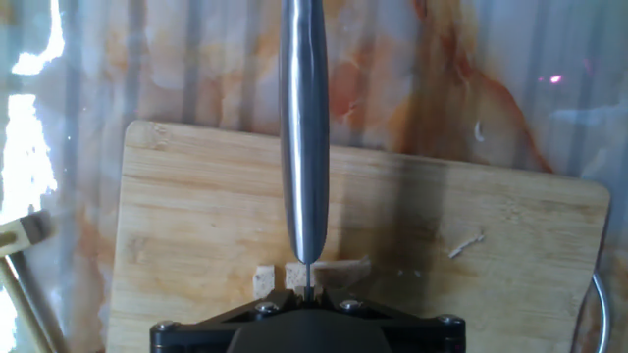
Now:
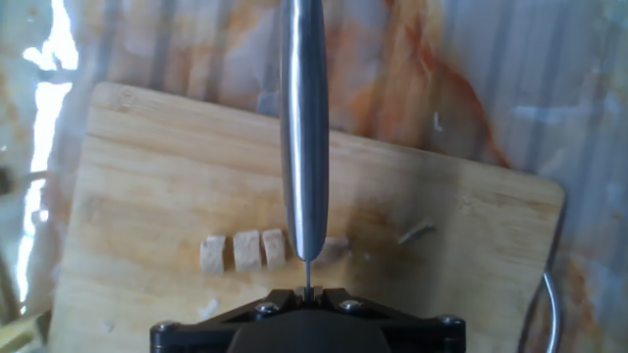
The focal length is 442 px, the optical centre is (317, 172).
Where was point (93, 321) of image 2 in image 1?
out of view
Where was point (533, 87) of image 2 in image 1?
[572, 89]
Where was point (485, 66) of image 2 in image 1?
[522, 70]
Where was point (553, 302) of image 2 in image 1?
[603, 300]
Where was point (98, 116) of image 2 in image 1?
[134, 156]
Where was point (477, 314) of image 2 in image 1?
[530, 320]
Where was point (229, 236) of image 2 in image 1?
[278, 266]
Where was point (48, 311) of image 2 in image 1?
[100, 351]
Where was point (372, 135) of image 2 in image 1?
[412, 152]
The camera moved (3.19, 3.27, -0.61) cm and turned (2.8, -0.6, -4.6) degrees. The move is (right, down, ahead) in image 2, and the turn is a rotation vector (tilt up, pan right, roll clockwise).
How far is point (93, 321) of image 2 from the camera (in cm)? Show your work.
Match in image 1: out of view, so can't triangulate
Depth ~ 31.6 cm
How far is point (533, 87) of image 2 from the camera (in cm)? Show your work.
Match in image 1: (572, 89)
Lens distortion: small
With the camera's turn undone = (572, 89) rotated by (-2.8, 0.6, 4.6) degrees = (581, 132)
Disparity in x = 581 - 533 = 48 px
Pixels from centre = 581 - 317 = 264 px
Depth = (focal length * move right - pixels from centre * move ahead) / disparity = (442 * 3.19 - 264 * (-0.61)) / 48 = (1409.98 - (-161.04)) / 48 = 1571.02 / 48 = 32.7 cm
